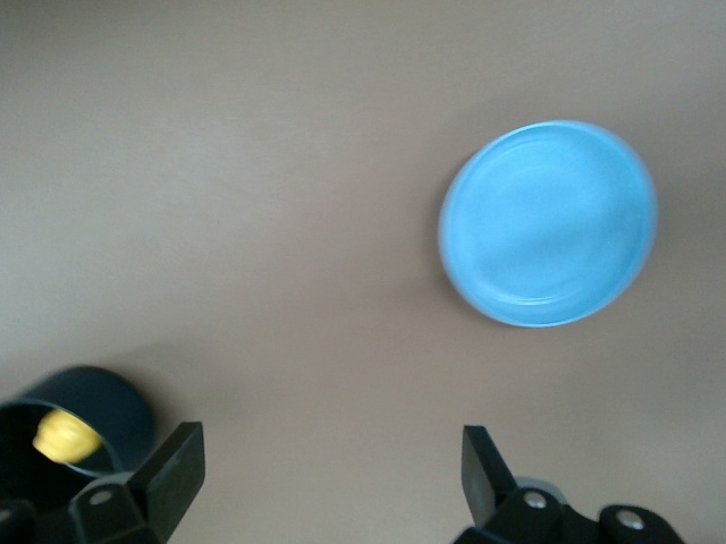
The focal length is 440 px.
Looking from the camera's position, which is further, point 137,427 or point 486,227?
point 137,427

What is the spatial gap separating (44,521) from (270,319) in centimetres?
38.2

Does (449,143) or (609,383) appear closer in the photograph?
(449,143)

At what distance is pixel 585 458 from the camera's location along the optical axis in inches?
19.90

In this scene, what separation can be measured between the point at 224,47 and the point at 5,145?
25.7 centimetres

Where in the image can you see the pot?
(107, 408)

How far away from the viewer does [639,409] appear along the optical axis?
1.595ft

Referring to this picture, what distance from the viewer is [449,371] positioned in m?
0.49

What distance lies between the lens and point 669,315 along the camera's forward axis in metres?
0.46

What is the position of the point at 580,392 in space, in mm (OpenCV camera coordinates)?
(238, 132, 485)

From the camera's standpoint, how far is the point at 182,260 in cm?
47.5

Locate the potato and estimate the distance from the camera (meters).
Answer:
(58, 436), 0.476 meters

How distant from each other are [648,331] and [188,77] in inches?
21.21

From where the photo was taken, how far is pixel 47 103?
17.36 inches

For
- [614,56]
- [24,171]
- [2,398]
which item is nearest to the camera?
[614,56]

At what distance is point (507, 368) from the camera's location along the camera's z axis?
1.587 ft

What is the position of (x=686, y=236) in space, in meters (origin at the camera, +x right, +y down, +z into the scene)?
(0.322, -0.038, 0.436)

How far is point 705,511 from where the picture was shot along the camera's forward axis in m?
0.51

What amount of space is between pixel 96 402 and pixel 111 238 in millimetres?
176
